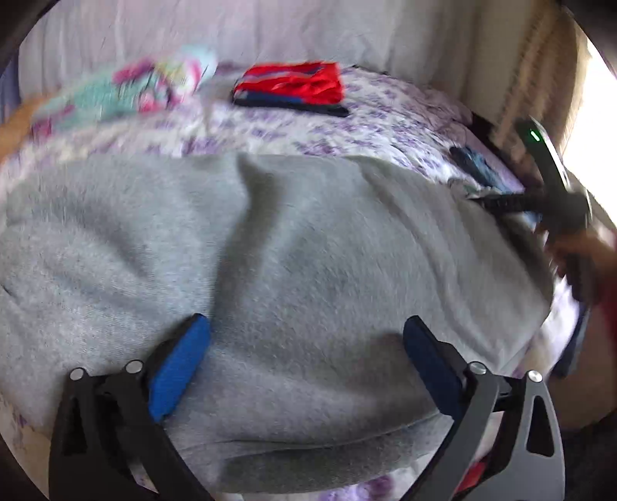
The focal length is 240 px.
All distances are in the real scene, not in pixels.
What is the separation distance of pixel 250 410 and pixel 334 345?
47 millimetres

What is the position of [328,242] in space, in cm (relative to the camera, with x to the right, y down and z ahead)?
(1.2, -0.5, 12.7)

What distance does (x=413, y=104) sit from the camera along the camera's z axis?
697 mm

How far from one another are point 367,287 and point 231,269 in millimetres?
70

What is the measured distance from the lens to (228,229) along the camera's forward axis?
0.416 ft

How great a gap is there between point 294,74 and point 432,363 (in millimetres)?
555

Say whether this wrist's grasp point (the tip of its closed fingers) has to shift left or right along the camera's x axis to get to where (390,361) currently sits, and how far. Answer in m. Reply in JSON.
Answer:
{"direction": "right", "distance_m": 0.040}

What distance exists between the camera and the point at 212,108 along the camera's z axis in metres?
0.371

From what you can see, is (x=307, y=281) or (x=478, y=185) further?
(x=478, y=185)

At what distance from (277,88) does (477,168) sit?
47.5cm

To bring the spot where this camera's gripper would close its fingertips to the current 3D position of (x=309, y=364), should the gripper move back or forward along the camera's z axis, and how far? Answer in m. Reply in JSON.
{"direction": "back", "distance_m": 0.035}

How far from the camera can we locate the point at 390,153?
1.154ft

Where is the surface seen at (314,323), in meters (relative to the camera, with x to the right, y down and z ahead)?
(0.004, 0.033, 0.105)

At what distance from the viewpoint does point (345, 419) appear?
0.082 meters

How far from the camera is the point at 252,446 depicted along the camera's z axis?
71 mm

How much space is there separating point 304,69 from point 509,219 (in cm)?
52.4

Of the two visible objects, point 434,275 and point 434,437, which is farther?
point 434,275

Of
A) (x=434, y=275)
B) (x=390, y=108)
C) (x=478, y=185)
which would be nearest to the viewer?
(x=434, y=275)

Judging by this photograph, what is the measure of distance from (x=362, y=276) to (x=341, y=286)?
0.013 meters

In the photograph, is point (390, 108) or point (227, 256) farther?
point (390, 108)

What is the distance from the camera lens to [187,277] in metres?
0.105

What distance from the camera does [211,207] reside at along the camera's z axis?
0.128 metres

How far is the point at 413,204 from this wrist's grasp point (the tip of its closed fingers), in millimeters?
106

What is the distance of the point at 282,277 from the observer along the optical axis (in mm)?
114

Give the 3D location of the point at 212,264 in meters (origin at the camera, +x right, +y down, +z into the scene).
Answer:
(-0.048, 0.006, 0.115)

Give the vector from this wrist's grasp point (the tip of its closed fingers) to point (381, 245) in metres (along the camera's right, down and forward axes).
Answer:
(0.044, -0.039, 0.001)

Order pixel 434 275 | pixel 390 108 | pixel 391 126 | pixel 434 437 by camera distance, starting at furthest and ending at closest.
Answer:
pixel 390 108 → pixel 391 126 → pixel 434 275 → pixel 434 437
